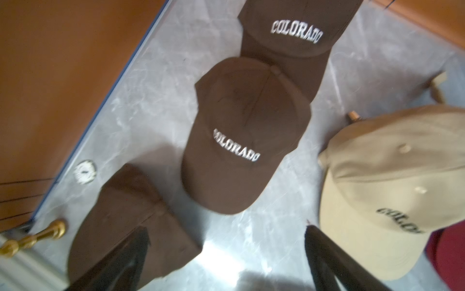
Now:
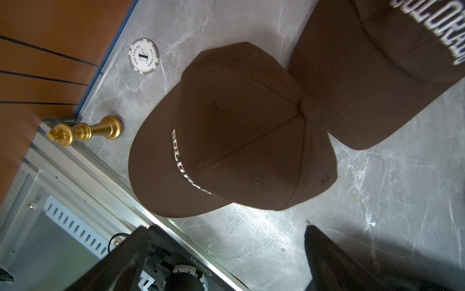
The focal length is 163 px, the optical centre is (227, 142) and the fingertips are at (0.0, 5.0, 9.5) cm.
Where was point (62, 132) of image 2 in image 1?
[8, 247]
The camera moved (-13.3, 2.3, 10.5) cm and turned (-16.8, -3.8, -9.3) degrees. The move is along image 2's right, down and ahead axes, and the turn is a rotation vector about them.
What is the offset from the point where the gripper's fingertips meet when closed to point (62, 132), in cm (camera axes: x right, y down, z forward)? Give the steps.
Match in image 1: (8, 247)
Lens distortion: small, but non-square pixels can throw off triangulation
Estimated depth ≈ 16.5 cm
Right of the camera = (x - centre x) × depth / focal length = (62 - 227) × 16.5 / 163 = -16.7 cm
Down from the camera = (y - centre y) × depth / focal length = (132 - 142) × 16.5 / 163 = -1.0 cm
Offset = (right, down, depth) - fingertips = (-16.7, -1.0, 16.5) - (0.0, 5.0, 9.5) = (-16.7, -6.0, 7.0) cm
Would closing now pinch that exact spot? no
